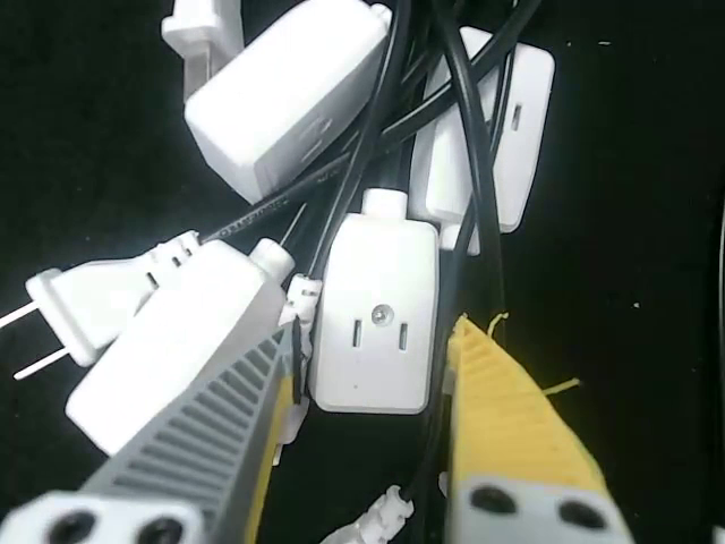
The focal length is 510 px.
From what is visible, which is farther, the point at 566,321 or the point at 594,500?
the point at 566,321

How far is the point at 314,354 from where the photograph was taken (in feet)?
0.427

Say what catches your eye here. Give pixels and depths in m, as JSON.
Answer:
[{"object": "loose white plastic two-prong plug", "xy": [92, 307], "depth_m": 0.121}]

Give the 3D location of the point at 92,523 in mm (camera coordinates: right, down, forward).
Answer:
(-34, 34, 69)

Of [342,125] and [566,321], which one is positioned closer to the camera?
[342,125]

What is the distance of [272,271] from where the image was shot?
125mm

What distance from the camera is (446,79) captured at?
0.436ft

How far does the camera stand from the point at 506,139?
136 millimetres

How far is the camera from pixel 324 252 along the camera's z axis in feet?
0.419

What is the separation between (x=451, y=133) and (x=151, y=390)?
0.095m

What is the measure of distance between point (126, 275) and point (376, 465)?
0.287ft

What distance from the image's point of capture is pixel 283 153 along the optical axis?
0.118 metres

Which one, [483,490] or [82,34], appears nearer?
[483,490]

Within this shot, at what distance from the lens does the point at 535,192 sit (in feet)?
0.535

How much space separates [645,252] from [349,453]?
0.116 m

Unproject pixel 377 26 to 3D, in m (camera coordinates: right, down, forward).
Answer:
(0.006, -0.054, 0.118)

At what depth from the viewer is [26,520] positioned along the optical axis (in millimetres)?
67

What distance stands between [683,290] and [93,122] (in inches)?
7.43
